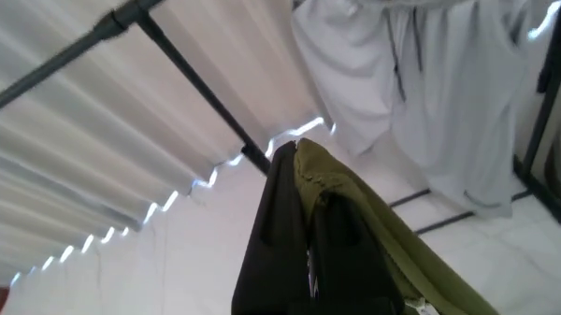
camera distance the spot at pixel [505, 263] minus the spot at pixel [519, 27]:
57.9 cm.
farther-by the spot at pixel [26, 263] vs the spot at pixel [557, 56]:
122.8 cm.
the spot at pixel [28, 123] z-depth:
124.8 cm.
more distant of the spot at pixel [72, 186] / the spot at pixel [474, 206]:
The spot at pixel [72, 186].
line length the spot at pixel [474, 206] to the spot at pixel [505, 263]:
26.8 cm.
